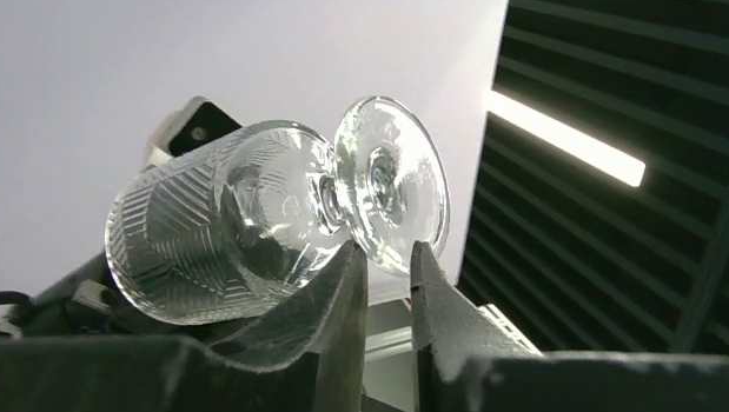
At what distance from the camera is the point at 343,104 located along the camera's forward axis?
764 millimetres

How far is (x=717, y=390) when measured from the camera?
0.029 m

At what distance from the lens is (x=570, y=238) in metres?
2.291

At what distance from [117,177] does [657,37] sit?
1.796 meters

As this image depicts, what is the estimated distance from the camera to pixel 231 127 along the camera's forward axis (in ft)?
1.092

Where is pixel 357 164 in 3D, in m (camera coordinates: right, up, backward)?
(-0.002, 0.011, -0.137)

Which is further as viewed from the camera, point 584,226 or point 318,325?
point 584,226

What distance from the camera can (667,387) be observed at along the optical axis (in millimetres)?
30

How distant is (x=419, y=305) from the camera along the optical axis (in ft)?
0.309

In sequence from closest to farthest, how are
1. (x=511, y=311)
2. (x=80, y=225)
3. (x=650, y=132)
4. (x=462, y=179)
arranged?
(x=80, y=225)
(x=462, y=179)
(x=650, y=132)
(x=511, y=311)

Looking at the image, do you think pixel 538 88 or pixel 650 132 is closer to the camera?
pixel 650 132

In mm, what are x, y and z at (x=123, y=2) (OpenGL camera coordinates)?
(-260, 220, -564)

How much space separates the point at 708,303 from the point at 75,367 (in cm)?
204.4

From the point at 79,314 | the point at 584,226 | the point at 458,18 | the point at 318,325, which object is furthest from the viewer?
the point at 584,226

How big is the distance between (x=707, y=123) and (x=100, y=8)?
69.84 inches

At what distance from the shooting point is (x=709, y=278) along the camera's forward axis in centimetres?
161.5

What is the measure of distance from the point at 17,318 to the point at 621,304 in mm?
2158

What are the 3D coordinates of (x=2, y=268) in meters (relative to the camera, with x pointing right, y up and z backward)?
(-0.424, -0.074, -0.634)

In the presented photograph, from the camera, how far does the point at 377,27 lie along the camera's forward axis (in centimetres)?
73.2

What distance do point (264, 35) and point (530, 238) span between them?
2.125 metres

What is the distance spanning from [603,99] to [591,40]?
25.6 centimetres

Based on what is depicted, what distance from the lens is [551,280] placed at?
95.49 inches

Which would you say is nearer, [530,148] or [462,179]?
[462,179]
